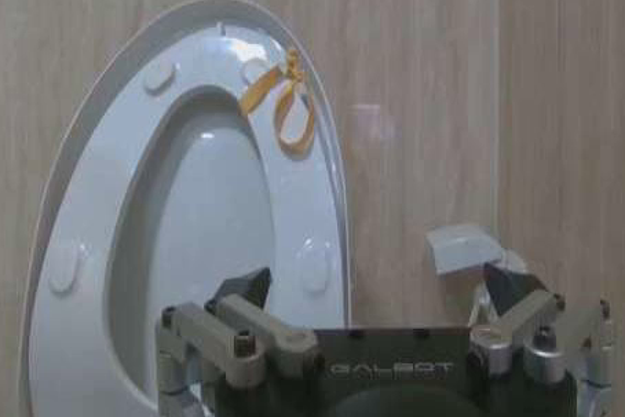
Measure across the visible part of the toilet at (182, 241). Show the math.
Real span: about 38.6 cm
Edge pixels: (39, 221), (347, 265)
Span in pixels = sqrt((347 - 39)^2 + (265 - 221)^2) = 311 px
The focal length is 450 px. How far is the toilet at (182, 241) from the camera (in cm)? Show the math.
Distance from the camera = focal length * real span / span in pixels = 450 * 38.6 / 311 = 55.9 cm
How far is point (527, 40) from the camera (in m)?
0.725
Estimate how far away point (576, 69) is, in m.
0.559
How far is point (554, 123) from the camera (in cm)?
61.9
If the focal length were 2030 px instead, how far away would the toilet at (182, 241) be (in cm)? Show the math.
Distance from the camera = focal length * real span / span in pixels = 2030 * 38.6 / 311 = 252.0 cm
